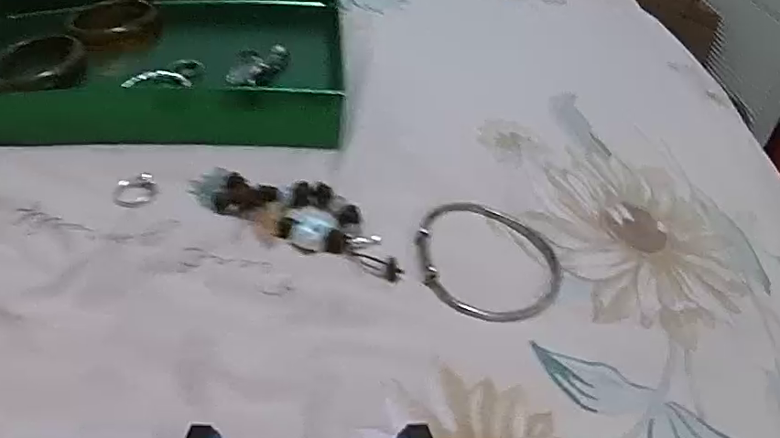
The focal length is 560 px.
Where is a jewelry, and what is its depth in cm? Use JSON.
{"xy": [477, 208], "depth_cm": 26.0}
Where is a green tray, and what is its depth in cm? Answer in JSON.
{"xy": [217, 10], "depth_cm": 40.6}
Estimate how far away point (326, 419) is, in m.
0.182
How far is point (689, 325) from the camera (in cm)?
21.8
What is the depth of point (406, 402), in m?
0.188
